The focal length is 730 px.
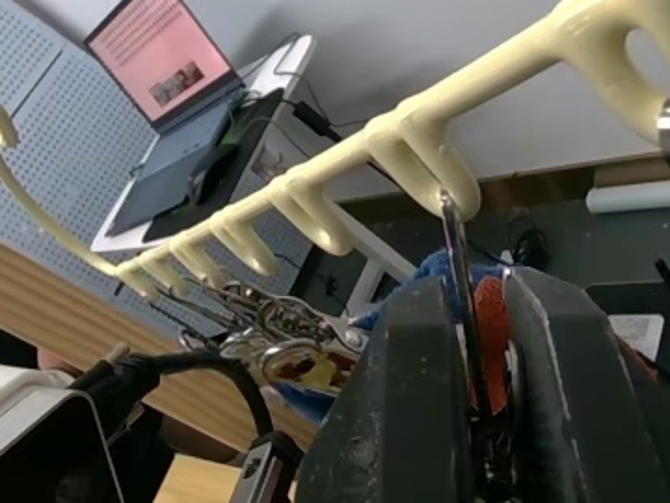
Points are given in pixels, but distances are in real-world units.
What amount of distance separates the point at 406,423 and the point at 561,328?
2.1cm

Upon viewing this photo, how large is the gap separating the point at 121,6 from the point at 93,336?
96.9 centimetres

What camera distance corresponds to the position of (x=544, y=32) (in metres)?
0.082

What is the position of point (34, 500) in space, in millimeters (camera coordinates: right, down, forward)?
(-61, 50, 156)

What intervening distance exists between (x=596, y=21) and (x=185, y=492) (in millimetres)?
622

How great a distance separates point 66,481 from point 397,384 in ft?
0.387

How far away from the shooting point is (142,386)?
18.9 centimetres

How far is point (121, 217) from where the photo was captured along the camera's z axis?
1.366m

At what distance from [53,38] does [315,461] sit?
1.783 metres

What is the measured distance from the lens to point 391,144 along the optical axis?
3.96 inches

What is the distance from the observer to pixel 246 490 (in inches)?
7.31

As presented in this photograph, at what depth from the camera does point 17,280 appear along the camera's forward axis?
505 millimetres

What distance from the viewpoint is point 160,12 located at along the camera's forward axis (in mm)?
1284

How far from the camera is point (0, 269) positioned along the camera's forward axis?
0.500 m

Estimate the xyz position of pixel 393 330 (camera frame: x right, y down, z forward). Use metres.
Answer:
(0.006, 0.008, 0.079)

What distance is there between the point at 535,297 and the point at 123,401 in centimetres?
13.1

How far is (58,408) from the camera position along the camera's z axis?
16.3 centimetres

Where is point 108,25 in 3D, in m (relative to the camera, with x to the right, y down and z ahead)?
(-0.421, -0.425, 1.388)
